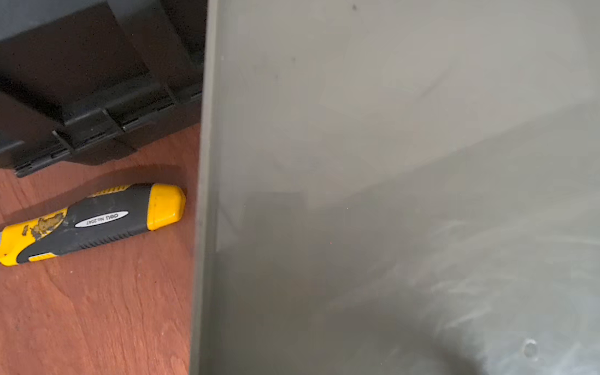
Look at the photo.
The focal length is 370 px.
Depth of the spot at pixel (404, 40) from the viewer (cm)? 11.3
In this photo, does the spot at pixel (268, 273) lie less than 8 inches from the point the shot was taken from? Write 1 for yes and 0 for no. 1
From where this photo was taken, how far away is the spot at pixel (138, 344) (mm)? 293
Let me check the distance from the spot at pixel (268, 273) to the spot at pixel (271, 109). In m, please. 0.043
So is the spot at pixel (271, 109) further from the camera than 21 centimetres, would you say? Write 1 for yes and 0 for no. 0
